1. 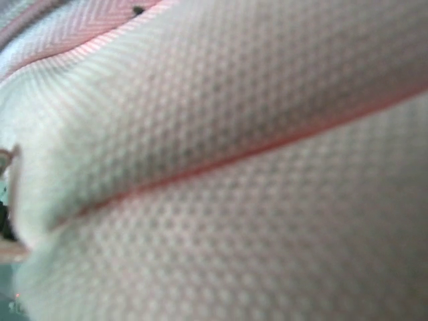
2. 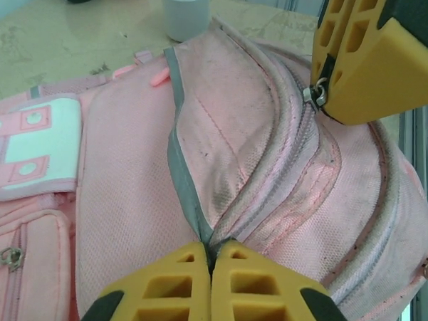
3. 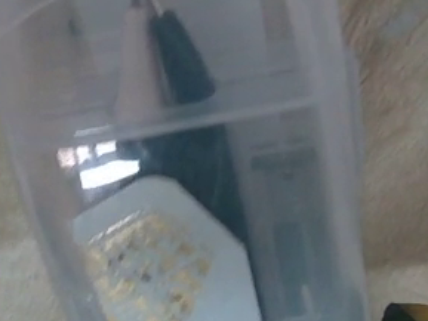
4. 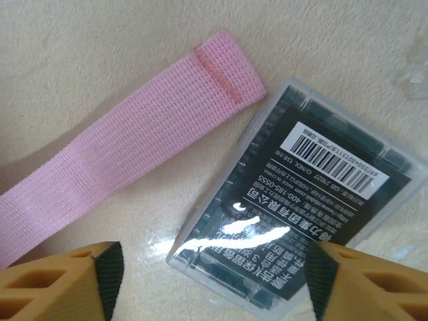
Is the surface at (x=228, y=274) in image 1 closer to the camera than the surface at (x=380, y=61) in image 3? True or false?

True.

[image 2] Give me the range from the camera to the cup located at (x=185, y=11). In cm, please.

42 cm.

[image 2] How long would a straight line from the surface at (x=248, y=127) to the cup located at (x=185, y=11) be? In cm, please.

37 cm.

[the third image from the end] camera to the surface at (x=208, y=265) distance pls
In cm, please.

8 cm.

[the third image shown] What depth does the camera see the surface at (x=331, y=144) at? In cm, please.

8 cm.

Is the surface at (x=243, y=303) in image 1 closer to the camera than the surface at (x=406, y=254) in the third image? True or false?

True.

